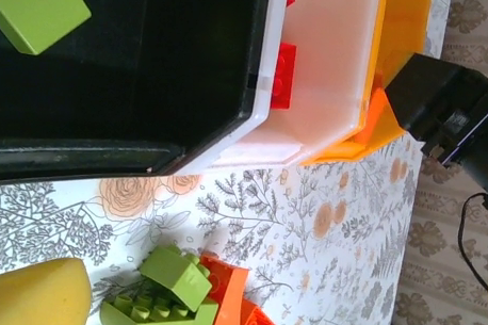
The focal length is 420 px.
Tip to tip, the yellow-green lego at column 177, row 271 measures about 4.2 centimetres.
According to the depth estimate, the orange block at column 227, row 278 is 28.4 centimetres from the camera.
